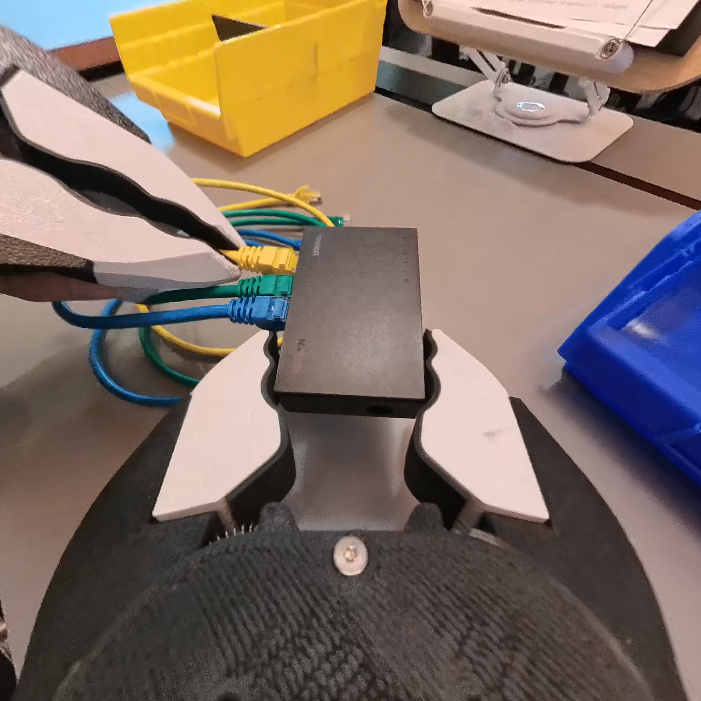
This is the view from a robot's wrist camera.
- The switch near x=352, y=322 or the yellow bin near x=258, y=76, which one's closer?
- The switch.
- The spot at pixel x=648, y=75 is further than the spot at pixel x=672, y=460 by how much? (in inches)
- 3.1 in.
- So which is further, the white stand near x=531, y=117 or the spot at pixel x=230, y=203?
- The white stand near x=531, y=117.
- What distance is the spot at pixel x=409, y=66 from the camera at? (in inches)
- 20.7 in.
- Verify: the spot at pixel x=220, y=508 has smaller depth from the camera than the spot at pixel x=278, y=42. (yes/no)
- Yes.
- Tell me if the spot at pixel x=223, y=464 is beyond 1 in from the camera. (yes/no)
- Yes.
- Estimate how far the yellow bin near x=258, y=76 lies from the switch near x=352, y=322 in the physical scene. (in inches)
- 14.4 in.
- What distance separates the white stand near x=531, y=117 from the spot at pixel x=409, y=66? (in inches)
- 11.1 in.
